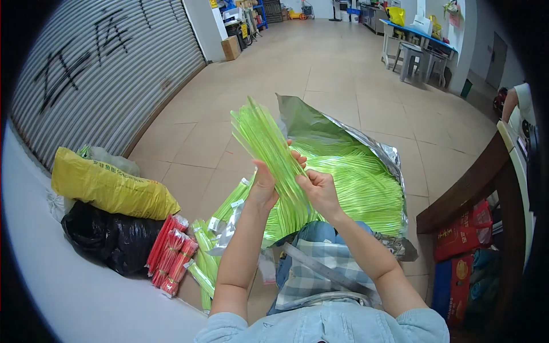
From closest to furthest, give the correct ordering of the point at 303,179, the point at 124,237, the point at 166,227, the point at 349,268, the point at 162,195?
the point at 303,179
the point at 349,268
the point at 124,237
the point at 166,227
the point at 162,195

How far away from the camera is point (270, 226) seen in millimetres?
872

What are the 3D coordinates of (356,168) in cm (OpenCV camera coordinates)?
(45.3, -1.6, 86.8)

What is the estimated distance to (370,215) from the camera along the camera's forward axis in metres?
0.747

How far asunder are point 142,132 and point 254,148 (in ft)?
7.753

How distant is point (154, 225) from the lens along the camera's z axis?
94.6cm

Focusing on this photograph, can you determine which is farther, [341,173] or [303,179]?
[341,173]

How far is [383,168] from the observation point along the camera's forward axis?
80.2 centimetres

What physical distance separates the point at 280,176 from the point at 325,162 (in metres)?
0.664

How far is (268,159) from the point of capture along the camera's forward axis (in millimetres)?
310

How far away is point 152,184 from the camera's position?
0.936 metres

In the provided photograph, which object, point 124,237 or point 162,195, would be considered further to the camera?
point 162,195

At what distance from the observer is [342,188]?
808 mm

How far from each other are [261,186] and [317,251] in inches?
10.51

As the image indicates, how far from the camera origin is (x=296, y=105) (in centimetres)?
104.5

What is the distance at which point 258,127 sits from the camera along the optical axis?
30.5 cm

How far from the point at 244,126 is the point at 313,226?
0.383 metres

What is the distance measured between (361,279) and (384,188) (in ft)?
1.828

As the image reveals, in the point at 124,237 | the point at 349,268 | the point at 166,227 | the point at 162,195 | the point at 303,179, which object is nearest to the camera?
the point at 303,179

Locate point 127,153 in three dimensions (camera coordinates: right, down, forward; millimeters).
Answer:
(-1820, -225, 1651)

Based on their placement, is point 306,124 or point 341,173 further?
point 306,124

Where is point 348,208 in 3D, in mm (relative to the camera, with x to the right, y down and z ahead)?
(367, 176, 777)

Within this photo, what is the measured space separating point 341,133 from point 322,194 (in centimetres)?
89.2
